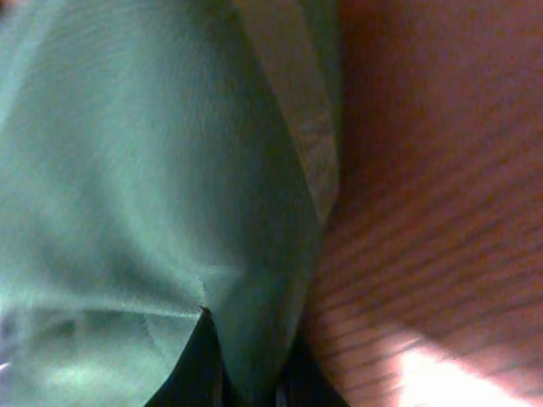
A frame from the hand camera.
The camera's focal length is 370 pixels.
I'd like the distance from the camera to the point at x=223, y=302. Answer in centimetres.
7.6 cm

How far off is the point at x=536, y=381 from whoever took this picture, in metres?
0.074 m

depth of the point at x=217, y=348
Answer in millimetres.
69 mm

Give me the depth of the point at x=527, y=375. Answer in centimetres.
7.5 cm

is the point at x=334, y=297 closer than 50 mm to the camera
nope

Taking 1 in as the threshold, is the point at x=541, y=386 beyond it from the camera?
yep

